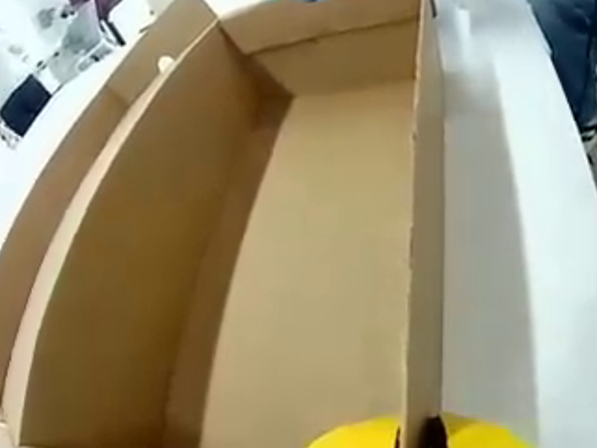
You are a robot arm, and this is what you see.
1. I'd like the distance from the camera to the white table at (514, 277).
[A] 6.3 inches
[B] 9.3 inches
A
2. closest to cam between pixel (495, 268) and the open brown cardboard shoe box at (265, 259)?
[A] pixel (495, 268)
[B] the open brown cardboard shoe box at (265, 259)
A
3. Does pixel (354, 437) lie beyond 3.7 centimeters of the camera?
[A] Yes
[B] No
A
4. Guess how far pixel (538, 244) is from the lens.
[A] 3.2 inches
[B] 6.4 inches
B
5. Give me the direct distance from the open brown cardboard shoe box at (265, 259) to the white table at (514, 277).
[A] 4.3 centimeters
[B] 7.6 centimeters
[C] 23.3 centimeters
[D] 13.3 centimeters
D
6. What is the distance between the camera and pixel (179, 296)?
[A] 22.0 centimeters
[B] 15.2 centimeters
A
